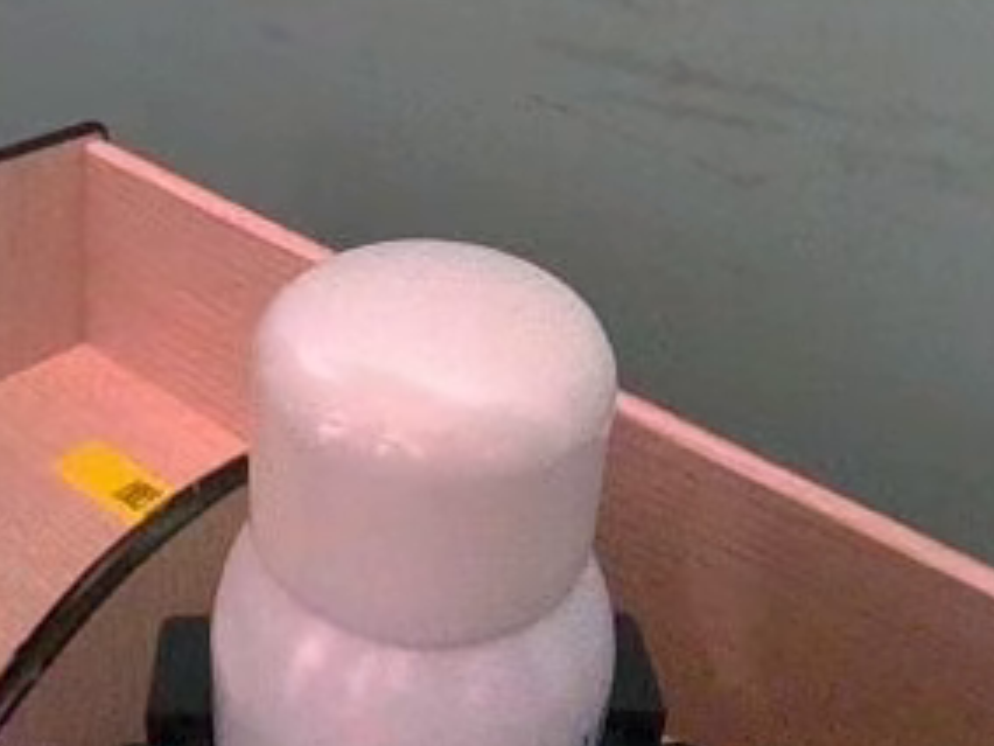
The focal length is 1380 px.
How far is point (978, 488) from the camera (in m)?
0.300
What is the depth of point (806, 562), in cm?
21.7
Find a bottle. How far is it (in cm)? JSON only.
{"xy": [407, 618], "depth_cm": 12.6}
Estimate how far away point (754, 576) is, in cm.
22.5
